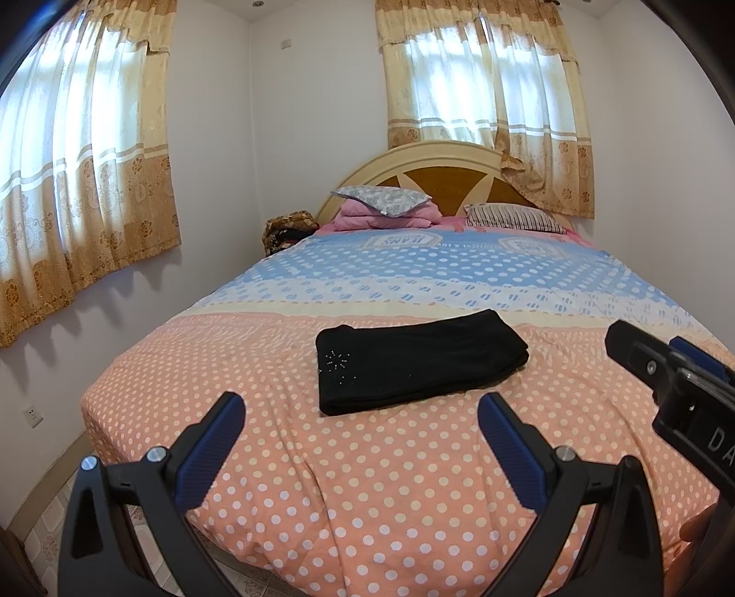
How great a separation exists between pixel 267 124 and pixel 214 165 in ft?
2.10

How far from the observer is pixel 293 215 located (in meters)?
1.80

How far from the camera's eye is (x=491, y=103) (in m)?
1.34

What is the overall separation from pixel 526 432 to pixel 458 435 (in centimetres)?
24.3

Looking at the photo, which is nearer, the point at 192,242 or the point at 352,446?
the point at 352,446

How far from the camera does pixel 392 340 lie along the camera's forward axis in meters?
0.43

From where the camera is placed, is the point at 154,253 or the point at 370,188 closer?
the point at 154,253

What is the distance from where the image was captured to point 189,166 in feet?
4.37

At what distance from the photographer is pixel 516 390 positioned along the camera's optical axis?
33.7cm

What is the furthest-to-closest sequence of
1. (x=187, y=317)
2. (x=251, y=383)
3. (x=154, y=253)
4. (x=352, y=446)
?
1. (x=154, y=253)
2. (x=187, y=317)
3. (x=251, y=383)
4. (x=352, y=446)

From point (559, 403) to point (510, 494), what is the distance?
0.15 metres

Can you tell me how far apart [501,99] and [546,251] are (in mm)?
1246

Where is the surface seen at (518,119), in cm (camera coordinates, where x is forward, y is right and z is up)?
(136.1, 109.2, 134.7)

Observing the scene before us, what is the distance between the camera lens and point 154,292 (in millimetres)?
1261

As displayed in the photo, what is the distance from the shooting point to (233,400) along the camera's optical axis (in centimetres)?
9.5

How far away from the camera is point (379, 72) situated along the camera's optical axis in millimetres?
1486

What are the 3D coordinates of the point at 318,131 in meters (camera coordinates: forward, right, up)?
(1.782, -0.307, 1.386)

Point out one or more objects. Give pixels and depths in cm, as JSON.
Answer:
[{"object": "pants", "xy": [416, 361], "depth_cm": 38.2}, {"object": "pink folded blanket", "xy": [381, 218], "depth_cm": 145.4}]
